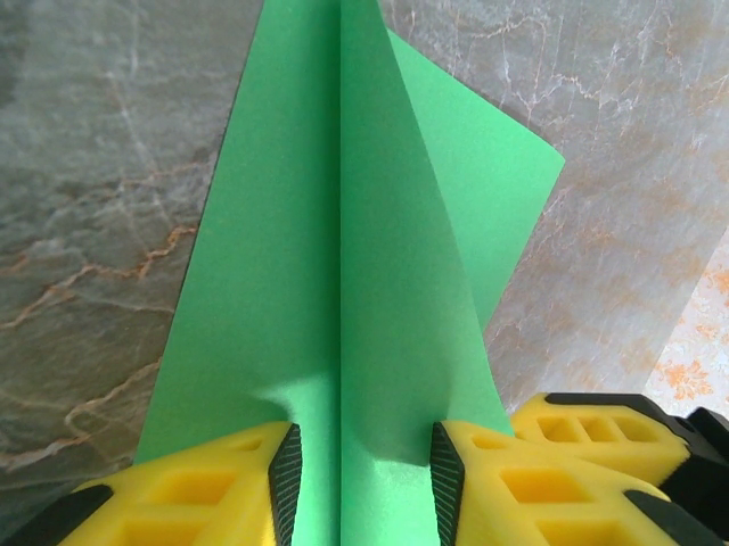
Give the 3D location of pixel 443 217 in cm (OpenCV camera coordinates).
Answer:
(1.5, -1.0, 7.9)

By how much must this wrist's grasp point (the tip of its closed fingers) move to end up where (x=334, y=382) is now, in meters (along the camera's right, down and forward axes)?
(-0.006, -0.011, 0.002)

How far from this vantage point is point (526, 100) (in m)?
0.106

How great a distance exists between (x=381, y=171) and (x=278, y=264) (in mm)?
23

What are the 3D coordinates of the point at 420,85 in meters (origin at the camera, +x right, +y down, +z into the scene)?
(0.011, -0.034, 0.080)

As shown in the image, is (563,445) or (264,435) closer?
(264,435)

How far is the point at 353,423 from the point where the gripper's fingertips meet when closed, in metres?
0.007

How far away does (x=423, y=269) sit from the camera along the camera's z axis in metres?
0.081

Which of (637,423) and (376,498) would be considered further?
(637,423)

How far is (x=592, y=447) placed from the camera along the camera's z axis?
12.4 centimetres

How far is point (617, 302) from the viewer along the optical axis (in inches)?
10.36

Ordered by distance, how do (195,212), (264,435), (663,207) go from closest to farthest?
(195,212) < (264,435) < (663,207)

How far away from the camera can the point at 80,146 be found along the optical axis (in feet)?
0.158

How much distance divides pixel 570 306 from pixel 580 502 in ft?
0.504

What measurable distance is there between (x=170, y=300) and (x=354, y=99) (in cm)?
4.1

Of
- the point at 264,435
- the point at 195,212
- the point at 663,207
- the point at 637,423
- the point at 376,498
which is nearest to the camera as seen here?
the point at 195,212

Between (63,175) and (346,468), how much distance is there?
0.089m

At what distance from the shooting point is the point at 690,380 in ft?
1.938

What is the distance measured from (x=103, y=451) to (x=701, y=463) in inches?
5.84

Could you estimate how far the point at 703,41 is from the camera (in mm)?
182

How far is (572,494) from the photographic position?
0.213 feet

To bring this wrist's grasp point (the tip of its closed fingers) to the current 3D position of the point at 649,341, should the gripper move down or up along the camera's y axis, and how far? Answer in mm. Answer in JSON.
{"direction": "down", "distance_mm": 32}

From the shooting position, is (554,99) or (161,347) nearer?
(161,347)

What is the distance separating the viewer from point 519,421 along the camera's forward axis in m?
0.131

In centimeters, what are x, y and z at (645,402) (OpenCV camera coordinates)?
(9.2, 4.1, 14.3)

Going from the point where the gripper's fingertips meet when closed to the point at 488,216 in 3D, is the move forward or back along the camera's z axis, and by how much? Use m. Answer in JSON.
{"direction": "forward", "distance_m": 0.021}
